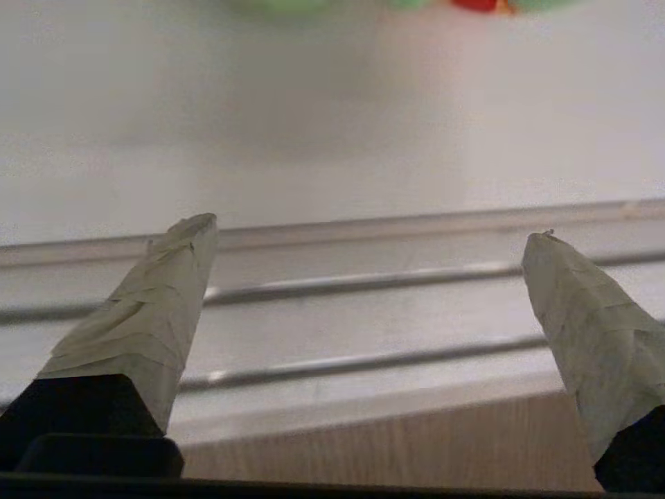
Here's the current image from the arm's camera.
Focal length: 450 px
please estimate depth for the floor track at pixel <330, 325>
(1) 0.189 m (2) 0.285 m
(1) 0.189 m
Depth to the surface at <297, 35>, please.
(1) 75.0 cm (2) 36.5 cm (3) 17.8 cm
(3) 17.8 cm
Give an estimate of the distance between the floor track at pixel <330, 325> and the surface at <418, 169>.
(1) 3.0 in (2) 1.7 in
(1) 3.0 in
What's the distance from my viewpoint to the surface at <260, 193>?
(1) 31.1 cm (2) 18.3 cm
(2) 18.3 cm
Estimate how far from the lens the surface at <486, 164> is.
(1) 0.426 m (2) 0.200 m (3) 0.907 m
(2) 0.200 m
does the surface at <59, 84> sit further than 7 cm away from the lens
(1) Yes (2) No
(1) Yes
